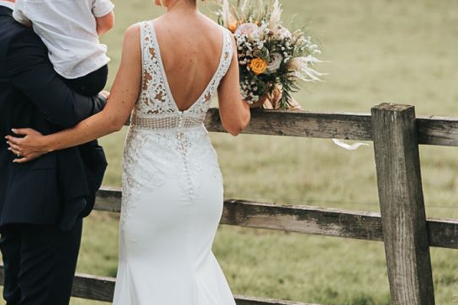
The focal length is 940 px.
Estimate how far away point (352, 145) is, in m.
4.461
